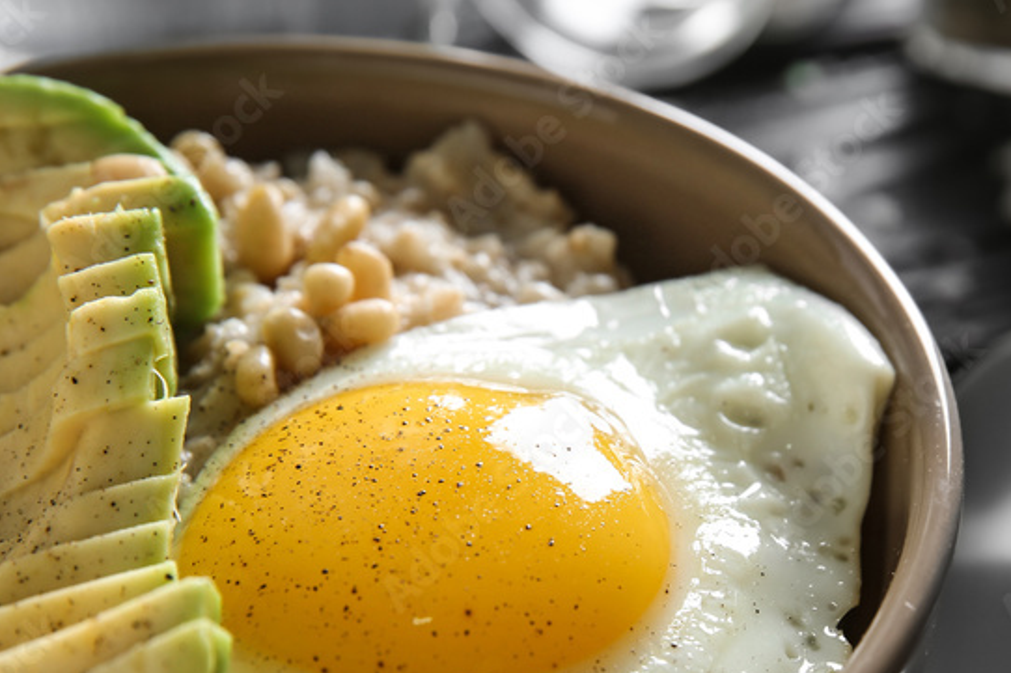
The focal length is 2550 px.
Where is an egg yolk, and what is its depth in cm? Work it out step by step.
Pixel: (435, 534)
Edge pixels: (181, 545), (666, 526)
Apparent size = sqrt((666 - 181)^2 + (545 - 526)^2) = 485 px
True size ≈ 4.8 cm
Depth = focal length * true size / apparent size = 2550 * 4.8 / 485 = 25.2 cm
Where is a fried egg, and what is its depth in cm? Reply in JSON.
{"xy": [510, 601], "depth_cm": 24.6}
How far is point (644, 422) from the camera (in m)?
0.267
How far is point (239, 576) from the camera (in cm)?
24.7
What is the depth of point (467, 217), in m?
0.291
